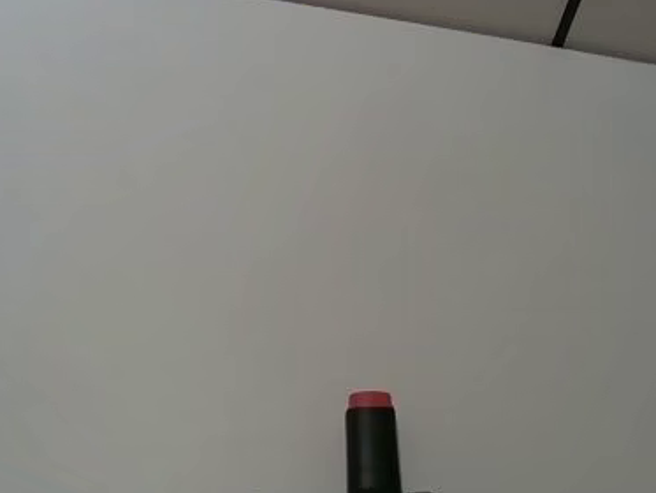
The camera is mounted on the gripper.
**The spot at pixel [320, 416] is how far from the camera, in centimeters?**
20.8 cm

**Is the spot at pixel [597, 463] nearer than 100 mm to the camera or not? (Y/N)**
N

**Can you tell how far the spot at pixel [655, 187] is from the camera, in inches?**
10.1 in

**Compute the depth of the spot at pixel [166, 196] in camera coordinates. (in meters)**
0.249 m

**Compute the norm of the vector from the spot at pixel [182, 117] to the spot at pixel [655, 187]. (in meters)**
0.177 m

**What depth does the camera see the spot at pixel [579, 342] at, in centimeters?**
22.9 cm

